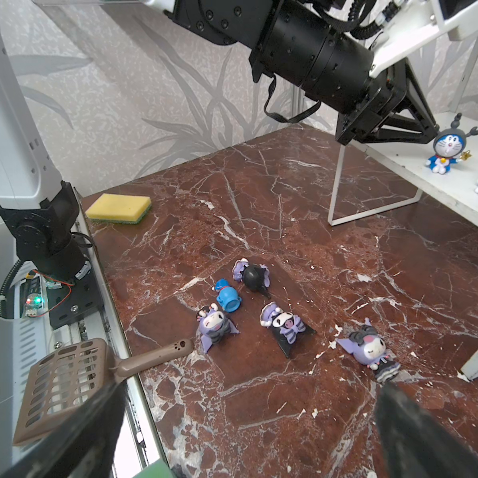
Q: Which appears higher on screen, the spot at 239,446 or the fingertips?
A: the fingertips
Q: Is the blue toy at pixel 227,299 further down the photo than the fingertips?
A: no
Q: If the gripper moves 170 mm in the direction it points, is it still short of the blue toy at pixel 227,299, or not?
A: yes
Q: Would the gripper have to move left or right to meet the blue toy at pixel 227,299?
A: left
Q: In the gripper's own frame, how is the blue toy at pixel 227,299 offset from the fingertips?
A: 21 mm left / 150 mm down / 239 mm forward
